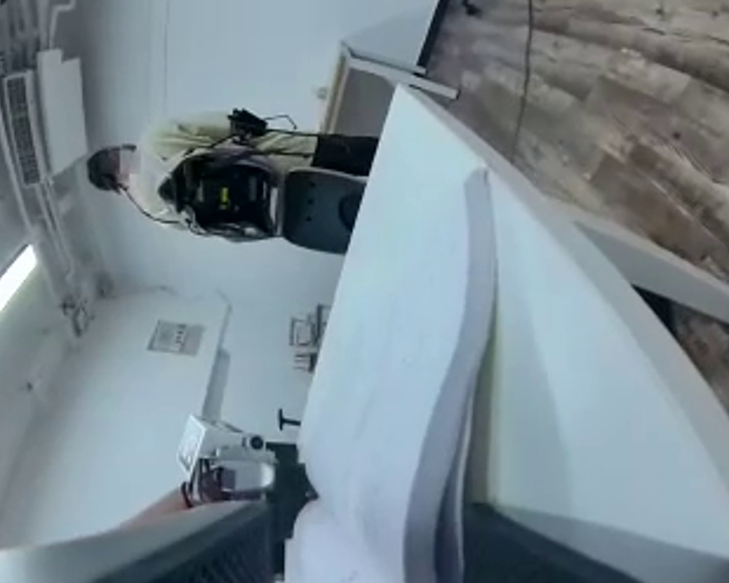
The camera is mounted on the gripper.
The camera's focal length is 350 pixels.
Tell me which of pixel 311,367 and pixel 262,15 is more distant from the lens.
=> That's pixel 311,367.
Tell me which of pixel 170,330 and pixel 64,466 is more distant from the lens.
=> That's pixel 170,330.
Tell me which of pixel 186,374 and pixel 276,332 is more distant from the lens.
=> That's pixel 276,332.
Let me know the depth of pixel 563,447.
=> The camera is 0.09 metres from pixel 563,447.
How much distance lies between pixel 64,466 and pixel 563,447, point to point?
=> approx 3.75 metres
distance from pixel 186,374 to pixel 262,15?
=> About 3.32 metres.
